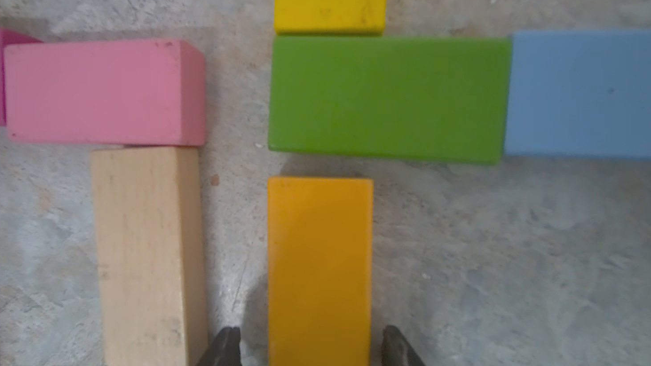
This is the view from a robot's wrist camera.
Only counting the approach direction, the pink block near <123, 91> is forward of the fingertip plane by 0.027 m.
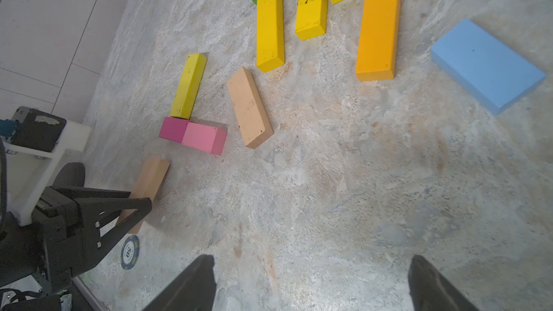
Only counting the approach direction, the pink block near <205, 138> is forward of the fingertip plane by 0.179 m.
